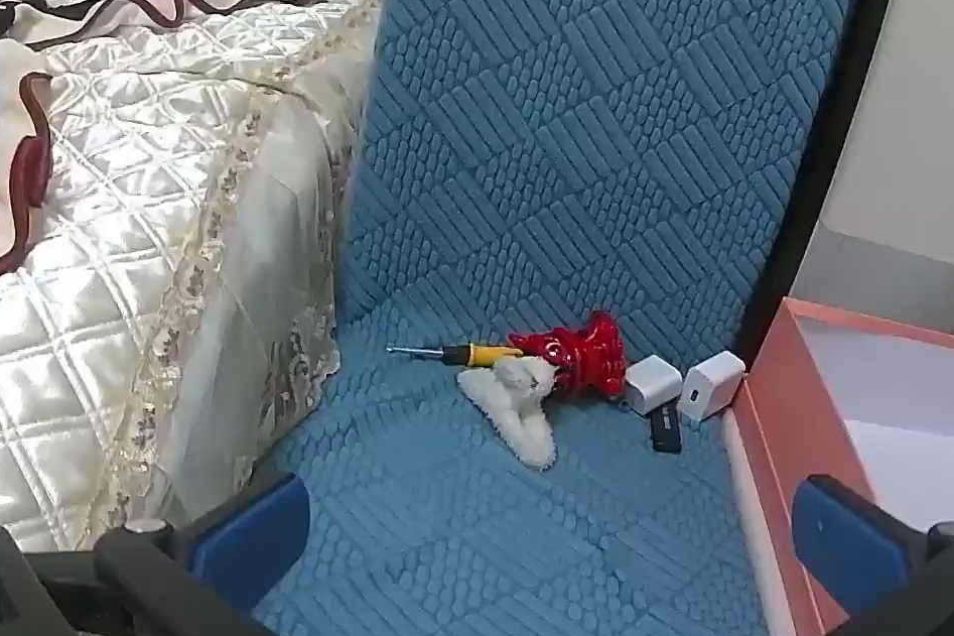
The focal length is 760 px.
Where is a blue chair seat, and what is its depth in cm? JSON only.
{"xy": [513, 530], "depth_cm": 53.3}
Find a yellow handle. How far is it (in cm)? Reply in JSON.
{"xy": [452, 353], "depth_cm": 67.5}
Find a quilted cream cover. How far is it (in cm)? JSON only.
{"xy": [0, 329], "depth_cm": 31.9}
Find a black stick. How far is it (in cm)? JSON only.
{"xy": [663, 426], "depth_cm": 65.6}
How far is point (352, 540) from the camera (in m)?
0.487
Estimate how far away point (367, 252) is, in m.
0.667
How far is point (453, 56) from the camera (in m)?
0.599
